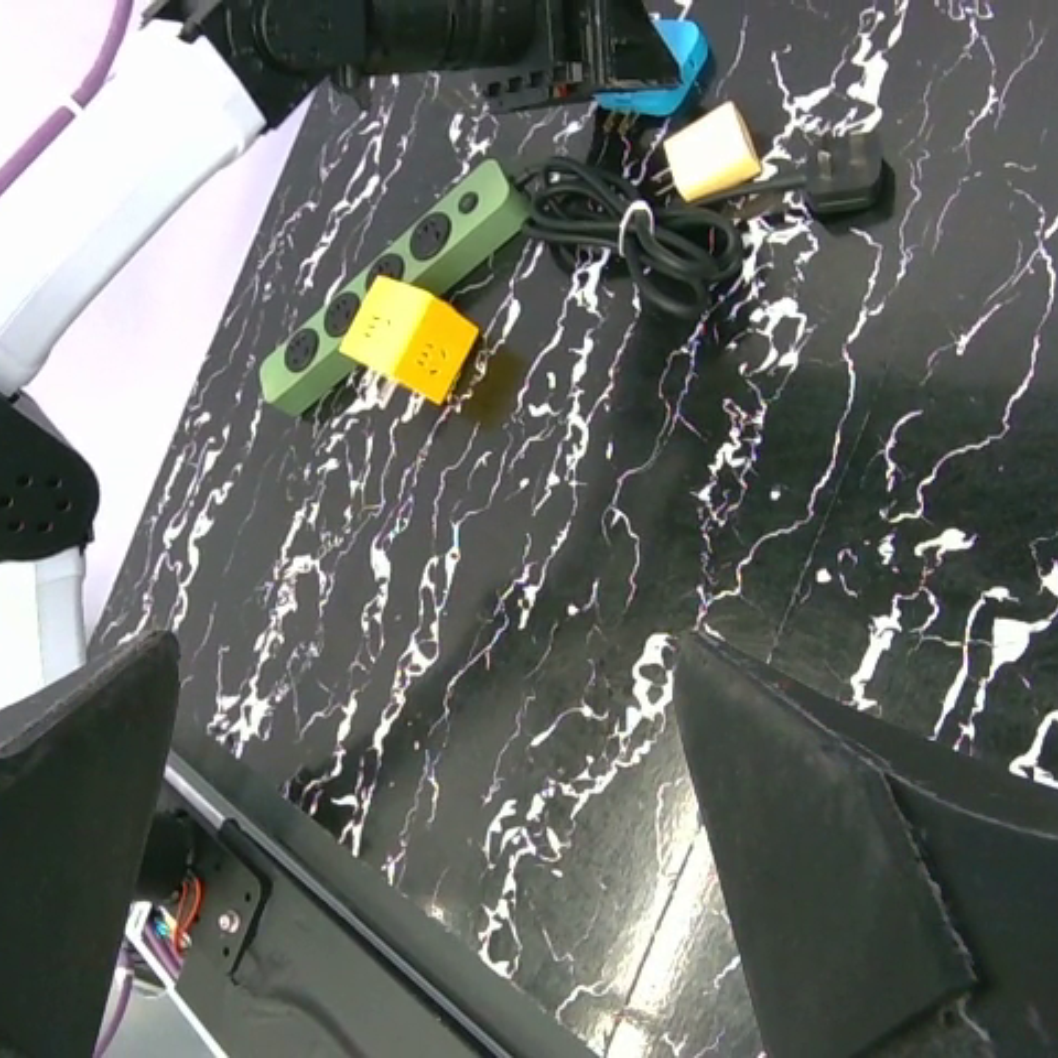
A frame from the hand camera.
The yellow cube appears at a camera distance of 553 millimeters.
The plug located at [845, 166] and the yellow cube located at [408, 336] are 261 millimeters apart.
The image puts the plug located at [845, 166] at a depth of 439 millimeters.
